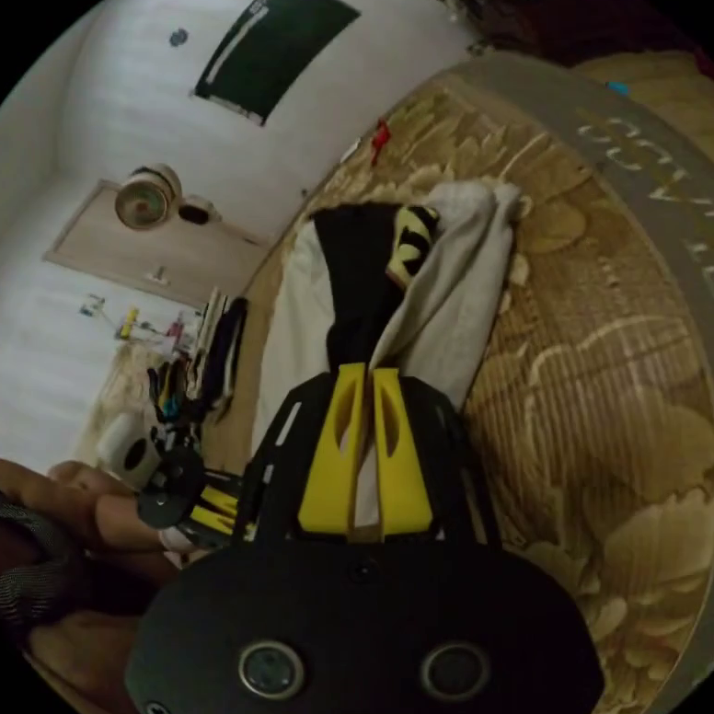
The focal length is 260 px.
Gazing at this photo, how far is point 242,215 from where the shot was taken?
8.035ft

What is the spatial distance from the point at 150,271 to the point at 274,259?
2105mm

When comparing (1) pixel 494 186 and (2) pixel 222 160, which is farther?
(2) pixel 222 160

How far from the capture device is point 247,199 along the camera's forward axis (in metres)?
2.271

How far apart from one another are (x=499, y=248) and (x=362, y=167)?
0.397 metres

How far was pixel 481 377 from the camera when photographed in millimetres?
164

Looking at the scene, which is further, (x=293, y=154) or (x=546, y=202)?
(x=293, y=154)

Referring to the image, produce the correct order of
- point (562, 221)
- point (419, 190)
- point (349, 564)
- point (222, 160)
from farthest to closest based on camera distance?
point (222, 160), point (419, 190), point (562, 221), point (349, 564)

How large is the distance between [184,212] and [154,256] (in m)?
1.343

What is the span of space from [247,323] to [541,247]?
2.561 ft

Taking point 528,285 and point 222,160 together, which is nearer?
point 528,285

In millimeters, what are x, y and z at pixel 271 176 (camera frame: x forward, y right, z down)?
(2070, -834, -1735)

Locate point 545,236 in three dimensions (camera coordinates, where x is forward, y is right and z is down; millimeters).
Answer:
(142, 132, -89)

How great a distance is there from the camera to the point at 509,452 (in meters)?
0.135

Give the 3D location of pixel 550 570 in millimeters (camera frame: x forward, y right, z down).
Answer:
(86, 108, 120)

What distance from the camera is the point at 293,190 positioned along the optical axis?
2.247 metres

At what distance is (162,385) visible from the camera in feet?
3.787

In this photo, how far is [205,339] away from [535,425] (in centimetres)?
193.4

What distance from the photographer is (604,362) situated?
3.97 inches

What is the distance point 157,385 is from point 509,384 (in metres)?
1.668

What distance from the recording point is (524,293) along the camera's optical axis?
150mm

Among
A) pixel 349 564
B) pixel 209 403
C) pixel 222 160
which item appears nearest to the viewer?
pixel 349 564

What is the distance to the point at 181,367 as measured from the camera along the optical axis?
1.146 metres
